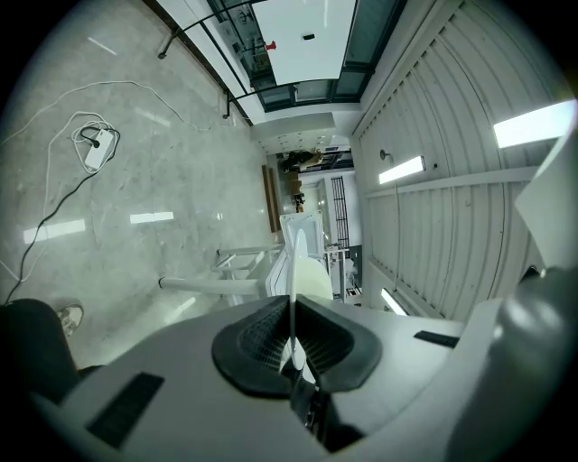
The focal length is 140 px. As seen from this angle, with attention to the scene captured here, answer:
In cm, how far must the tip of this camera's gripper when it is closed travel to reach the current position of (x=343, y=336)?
5.6

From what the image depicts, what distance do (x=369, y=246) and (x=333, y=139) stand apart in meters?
3.515

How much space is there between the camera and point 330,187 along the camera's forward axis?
4215mm

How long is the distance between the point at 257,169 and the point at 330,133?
6.247 feet

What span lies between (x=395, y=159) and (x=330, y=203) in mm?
2317

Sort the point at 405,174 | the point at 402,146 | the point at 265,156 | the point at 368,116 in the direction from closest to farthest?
the point at 405,174 → the point at 402,146 → the point at 368,116 → the point at 265,156

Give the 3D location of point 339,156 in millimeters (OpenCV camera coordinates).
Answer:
(1684, -2539, 4273)

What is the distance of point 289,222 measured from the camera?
793 millimetres

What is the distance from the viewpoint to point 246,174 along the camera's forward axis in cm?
229.0

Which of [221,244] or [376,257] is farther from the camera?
[376,257]

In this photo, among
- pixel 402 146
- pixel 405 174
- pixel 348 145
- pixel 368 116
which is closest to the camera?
pixel 405 174

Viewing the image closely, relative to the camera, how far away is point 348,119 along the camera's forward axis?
8.882 feet

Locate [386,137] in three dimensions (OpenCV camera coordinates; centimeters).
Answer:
(205.5, -198.5, 225.7)

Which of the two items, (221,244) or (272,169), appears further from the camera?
(272,169)

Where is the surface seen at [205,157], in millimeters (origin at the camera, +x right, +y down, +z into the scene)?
(-912, -776, 1230)

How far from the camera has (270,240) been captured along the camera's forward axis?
3.394 m

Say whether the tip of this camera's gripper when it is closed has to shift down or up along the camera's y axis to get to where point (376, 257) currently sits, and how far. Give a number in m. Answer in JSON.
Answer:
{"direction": "down", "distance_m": 0.771}

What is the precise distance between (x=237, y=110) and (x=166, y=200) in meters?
2.374

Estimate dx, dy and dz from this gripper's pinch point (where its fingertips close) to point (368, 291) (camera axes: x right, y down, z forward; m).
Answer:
(2.559, 2.021, 3.847)

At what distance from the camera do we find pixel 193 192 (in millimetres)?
1071

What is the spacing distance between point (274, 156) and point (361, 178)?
263.0 cm

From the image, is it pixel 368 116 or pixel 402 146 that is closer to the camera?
pixel 402 146

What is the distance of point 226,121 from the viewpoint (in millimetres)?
1619

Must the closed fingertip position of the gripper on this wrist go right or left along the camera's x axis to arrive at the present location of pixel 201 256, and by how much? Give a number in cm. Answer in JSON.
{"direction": "left", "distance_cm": 80.6}

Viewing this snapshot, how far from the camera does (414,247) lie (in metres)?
2.012

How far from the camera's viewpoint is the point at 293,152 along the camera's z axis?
13.164ft

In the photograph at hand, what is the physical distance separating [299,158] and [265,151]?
1244 mm
